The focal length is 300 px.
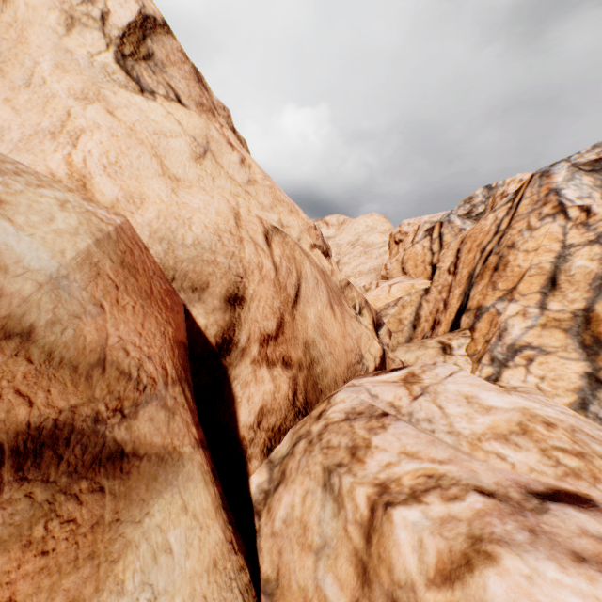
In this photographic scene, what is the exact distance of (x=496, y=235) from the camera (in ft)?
52.0

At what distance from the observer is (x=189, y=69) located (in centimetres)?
877

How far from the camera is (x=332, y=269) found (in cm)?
950

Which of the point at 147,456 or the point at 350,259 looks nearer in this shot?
the point at 147,456

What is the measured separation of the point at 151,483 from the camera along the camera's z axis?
2910 millimetres

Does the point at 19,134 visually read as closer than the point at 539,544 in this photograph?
No

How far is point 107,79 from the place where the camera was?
6.46 metres

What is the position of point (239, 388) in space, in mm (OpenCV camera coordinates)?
(-1018, 1437, 4973)

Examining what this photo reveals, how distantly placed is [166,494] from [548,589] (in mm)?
3056

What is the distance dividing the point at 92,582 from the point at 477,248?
1939 centimetres

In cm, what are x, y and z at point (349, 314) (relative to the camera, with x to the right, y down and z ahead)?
(132, 37, 820)

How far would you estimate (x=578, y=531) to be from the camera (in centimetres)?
219

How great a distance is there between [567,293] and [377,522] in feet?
38.4

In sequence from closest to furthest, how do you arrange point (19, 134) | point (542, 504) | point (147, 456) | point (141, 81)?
point (542, 504) → point (147, 456) → point (19, 134) → point (141, 81)

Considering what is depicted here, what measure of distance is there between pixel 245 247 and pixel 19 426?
14.0 ft

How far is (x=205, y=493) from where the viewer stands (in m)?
3.16

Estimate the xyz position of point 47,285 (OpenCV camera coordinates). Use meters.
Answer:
(-2.12, -0.13, 2.52)

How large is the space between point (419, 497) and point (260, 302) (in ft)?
12.6

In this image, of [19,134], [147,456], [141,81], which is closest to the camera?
[147,456]

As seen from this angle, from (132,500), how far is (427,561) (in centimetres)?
253

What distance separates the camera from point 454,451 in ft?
10.5

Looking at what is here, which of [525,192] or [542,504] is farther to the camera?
[525,192]

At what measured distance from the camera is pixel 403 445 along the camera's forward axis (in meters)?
3.53
